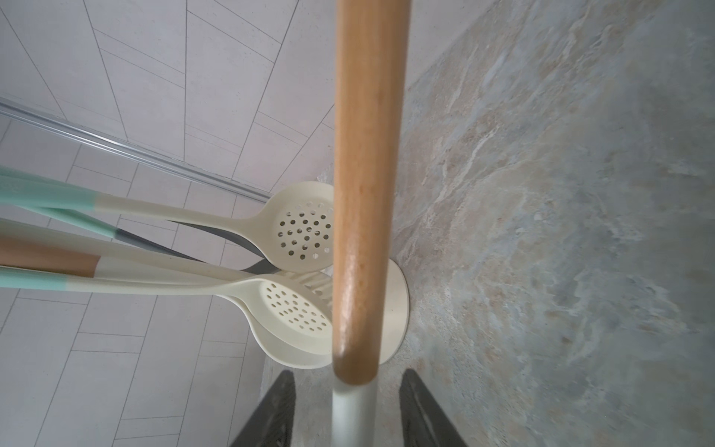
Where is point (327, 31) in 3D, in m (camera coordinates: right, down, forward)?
(-0.027, -0.278, 0.365)

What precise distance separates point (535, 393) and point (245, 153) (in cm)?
69.9

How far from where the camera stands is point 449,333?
0.830ft

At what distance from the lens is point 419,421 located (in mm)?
69

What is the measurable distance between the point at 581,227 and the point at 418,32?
1.056ft

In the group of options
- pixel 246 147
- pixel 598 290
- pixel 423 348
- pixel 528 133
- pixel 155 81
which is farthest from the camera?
pixel 246 147

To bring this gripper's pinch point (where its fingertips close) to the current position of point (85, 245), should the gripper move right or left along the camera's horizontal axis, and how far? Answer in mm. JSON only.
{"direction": "left", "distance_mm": 209}

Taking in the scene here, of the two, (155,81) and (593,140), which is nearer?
(593,140)

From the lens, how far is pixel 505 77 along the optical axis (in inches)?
10.41

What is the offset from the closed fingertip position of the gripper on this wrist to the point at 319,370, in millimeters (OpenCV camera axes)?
(-49, 176, 363)

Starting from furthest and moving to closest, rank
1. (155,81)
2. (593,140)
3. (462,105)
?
1. (155,81)
2. (462,105)
3. (593,140)

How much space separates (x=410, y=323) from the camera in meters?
0.30

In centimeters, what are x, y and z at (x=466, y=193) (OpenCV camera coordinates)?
(13.1, -4.3, 27.4)

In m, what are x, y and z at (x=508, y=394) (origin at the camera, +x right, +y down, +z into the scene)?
(0.129, 0.116, 0.198)

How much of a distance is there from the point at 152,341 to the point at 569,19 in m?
0.94

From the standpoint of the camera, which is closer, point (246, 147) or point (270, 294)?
point (270, 294)

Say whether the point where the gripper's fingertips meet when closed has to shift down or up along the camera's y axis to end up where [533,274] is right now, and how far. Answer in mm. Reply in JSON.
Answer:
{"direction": "up", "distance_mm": 22}

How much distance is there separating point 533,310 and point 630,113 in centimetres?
14.5

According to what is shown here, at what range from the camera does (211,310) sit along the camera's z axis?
2.442 ft

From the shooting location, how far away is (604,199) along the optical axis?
17.5cm

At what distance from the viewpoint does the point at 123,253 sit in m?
0.21

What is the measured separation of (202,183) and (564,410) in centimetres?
88.6

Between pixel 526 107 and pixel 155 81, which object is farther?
pixel 155 81

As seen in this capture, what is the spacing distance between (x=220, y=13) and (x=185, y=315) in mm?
672

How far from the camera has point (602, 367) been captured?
0.519 feet

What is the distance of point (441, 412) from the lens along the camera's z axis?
2.75 inches

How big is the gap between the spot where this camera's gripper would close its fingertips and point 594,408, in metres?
0.17
